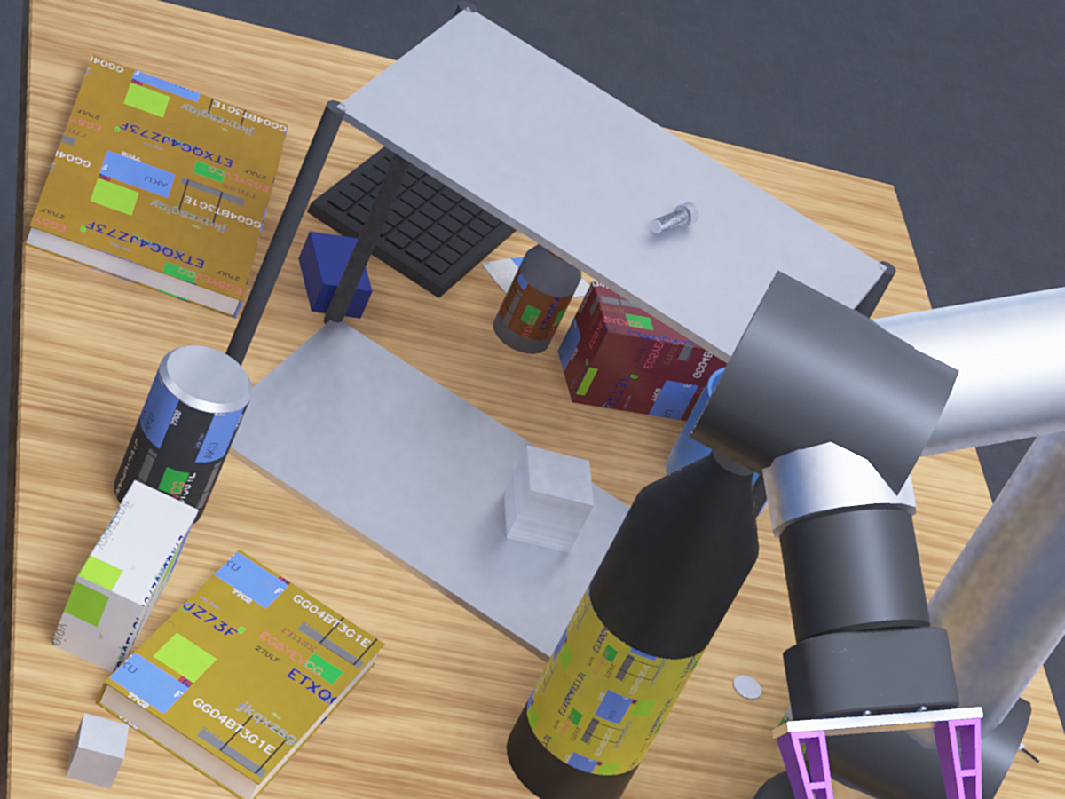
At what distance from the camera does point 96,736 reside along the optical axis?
1.966 metres

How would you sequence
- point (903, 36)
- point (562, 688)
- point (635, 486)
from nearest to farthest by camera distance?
point (562, 688)
point (635, 486)
point (903, 36)

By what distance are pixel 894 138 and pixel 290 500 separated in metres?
2.299

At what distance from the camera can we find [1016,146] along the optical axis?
4.510 meters

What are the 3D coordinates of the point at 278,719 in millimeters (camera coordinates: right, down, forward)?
(-167, 210, 2048)

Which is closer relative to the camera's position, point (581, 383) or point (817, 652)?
point (817, 652)

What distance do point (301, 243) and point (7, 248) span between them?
1.090m

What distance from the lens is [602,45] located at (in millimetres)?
4294

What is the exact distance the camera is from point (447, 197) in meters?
2.575

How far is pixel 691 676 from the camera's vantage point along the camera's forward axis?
7.429 ft

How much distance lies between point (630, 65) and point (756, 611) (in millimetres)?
2032

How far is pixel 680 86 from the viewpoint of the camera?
4289mm

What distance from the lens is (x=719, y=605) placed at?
2.006 meters

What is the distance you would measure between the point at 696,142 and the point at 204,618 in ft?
2.932

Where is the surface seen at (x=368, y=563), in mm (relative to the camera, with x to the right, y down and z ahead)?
(-117, 117, 2228)

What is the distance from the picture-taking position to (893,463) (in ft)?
5.561

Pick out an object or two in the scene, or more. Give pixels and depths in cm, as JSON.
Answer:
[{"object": "block", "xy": [328, 271], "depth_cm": 241.8}, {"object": "bolt", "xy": [676, 217], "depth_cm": 211.2}]
